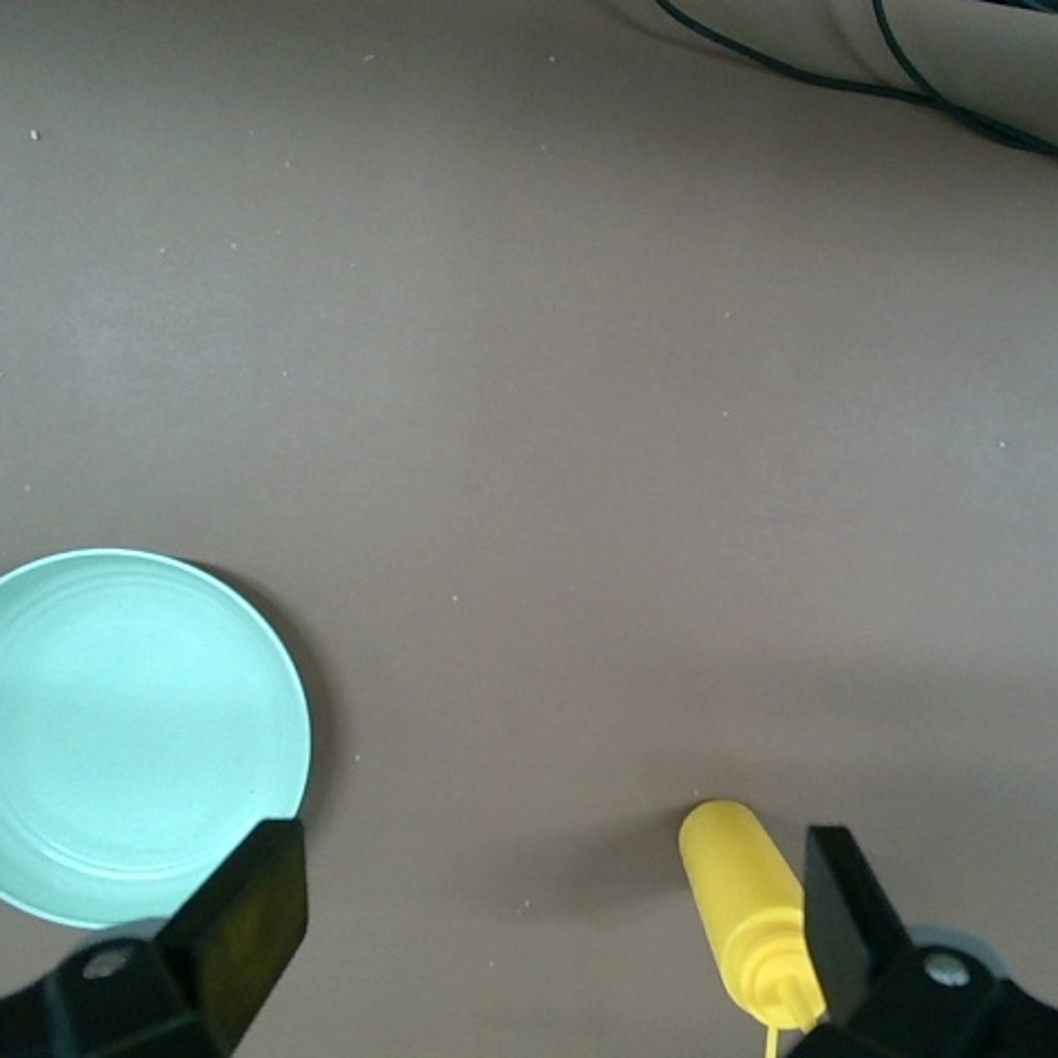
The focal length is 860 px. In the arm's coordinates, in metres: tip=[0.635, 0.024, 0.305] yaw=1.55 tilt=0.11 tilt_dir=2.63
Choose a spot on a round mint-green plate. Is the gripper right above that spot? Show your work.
Round mint-green plate: pixel (111, 717)
Going straight down, the gripper lands at: (563, 631)
Gap right in the picture ≈ -0.242 m
Gap up in the picture ≈ -0.041 m
Picture right, in the arm's axes = (cos(yaw), sin(yaw)) = (cos(1.55), sin(1.55)) = (0.021, 1.000)
Picture up, in the arm's axes = (-sin(yaw), cos(yaw)) = (-1.000, 0.021)
Move = gap right × picture right + gap up × picture up = -0.242 × (0.021, 1.000) + (-0.041) × (-1.000, 0.021) = (0.036, -0.243) m
New position = tip + move = (0.635, 0.024) + (0.036, -0.243) = (0.671, -0.219) m
Distance to move = √(0.036² + (-0.243)²) = 0.246 m
Lined up (within 0.02 m)? 0.246 ≥ 0.02, so no
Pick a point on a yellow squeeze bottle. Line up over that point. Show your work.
Yellow squeeze bottle: pixel (748, 891)
Going straight down, the gripper lands at: (563, 631)
Gap right in the picture ≈ 0.079 m
Gap up in the picture ≈ -0.101 m
Picture right, in the arm's axes = (cos(yaw), sin(yaw)) = (cos(1.55), sin(1.55)) = (0.021, 1.000)
Picture up, in the arm's axes = (-sin(yaw), cos(yaw)) = (-1.000, 0.021)
Move = gap right × picture right + gap up × picture up = 0.079 × (0.021, 1.000) + (-0.101) × (-1.000, 0.021) = (0.103, 0.077) m
New position = tip + move = (0.635, 0.024) + (0.103, 0.077) = (0.738, 0.101) m
Distance to move = √(0.103² + 0.077²) = 0.129 m
Already lined up (within 0.02 m)? 0.129 ≥ 0.02, so no
